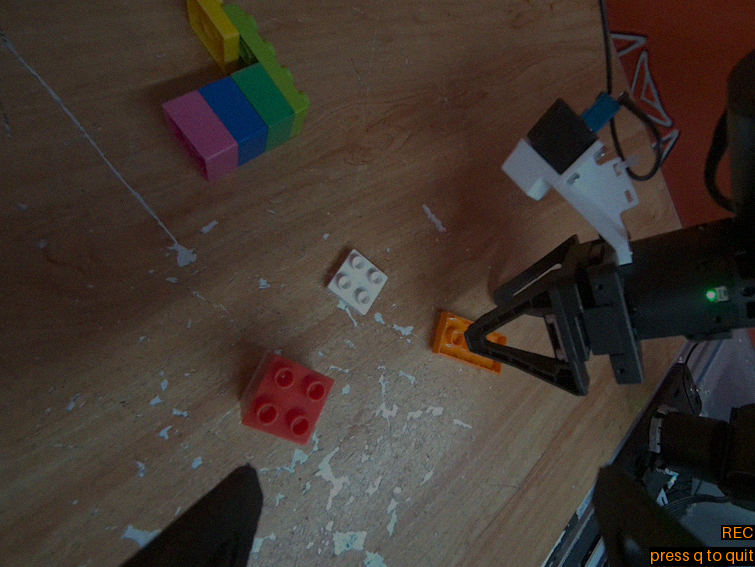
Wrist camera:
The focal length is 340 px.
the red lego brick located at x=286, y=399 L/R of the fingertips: left
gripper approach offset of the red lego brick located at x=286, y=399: 6.0 centimeters
